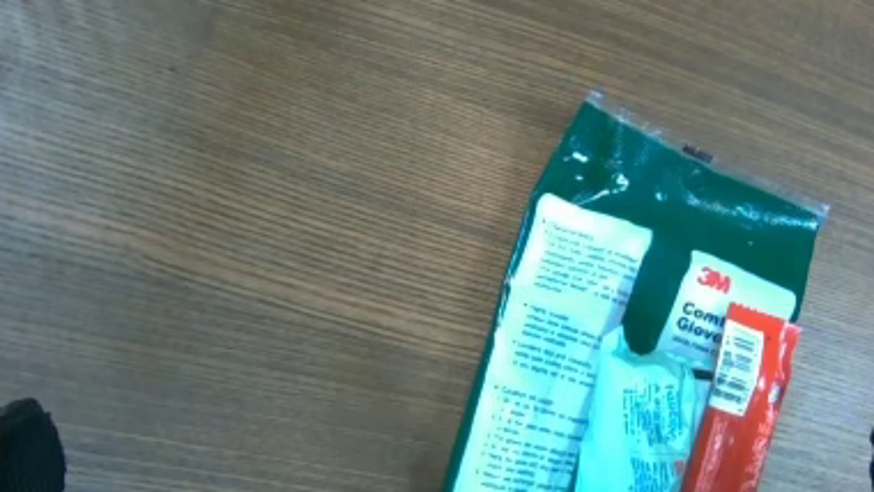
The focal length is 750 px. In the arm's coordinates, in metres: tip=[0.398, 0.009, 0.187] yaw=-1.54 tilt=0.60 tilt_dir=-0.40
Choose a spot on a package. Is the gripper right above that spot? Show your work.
Package: at (762, 336)
Where the gripper would land: (340, 303)
Error right in the picture ≈ 0.180 m
Error up in the picture ≈ -0.017 m
Picture right, in the arm's axes = (cos(yaw), sin(yaw)) = (cos(-1.54), sin(-1.54)) = (0.031, -1.000)
Picture up, in the arm's axes = (-sin(yaw), cos(yaw)) = (1.000, 0.031)
Move = error right × picture right + error up × picture up = 0.180 × (0.031, -1.000) + (-0.017) × (1.000, 0.031) = (-0.011, -0.181) m
Goal = tip + move = (0.398, 0.009) + (-0.011, -0.181) = (0.387, -0.172) m
Length of the move = √((-0.011)² + (-0.181)²) = 0.181 m
Lined up (within 0.02 m)? 0.181 ≥ 0.02, so no
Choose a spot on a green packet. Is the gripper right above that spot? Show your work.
Green packet: at (658, 240)
Where the gripper would land: (340, 303)
Error right in the picture ≈ 0.131 m
Error up in the picture ≈ 0.026 m
Picture right, in the arm's axes = (cos(yaw), sin(yaw)) = (cos(-1.54), sin(-1.54)) = (0.031, -1.000)
Picture up, in the arm's axes = (-sin(yaw), cos(yaw)) = (1.000, 0.031)
Move = error right × picture right + error up × picture up = 0.131 × (0.031, -1.000) + 0.026 × (1.000, 0.031) = (0.030, -0.130) m
Goal = tip + move = (0.398, 0.009) + (0.030, -0.130) = (0.428, -0.121) m
Length of the move = √(0.030² + (-0.130)²) = 0.133 m
Lined up (within 0.02 m)? 0.133 ≥ 0.02, so no
